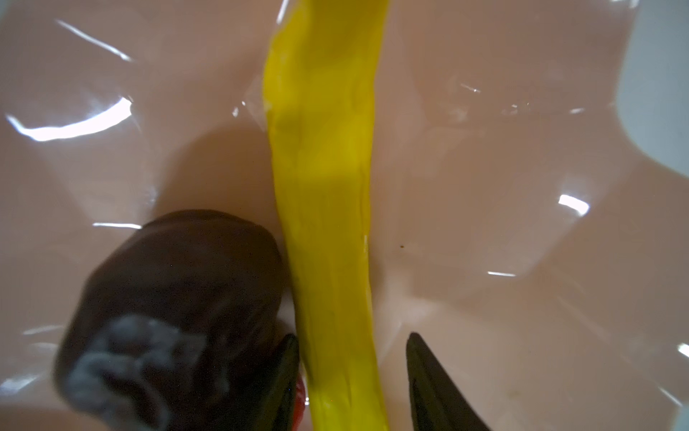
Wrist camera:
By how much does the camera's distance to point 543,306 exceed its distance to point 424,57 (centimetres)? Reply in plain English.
Approximately 3.0cm.
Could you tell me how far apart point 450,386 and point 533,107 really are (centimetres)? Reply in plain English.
I'd say 8.7cm.
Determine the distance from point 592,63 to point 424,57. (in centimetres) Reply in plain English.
I'd say 5.3cm.
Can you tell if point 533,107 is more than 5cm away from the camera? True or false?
true
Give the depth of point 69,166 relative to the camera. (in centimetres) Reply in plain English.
About 7.2cm from the camera.
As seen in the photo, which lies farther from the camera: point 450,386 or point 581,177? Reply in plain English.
Probably point 581,177.
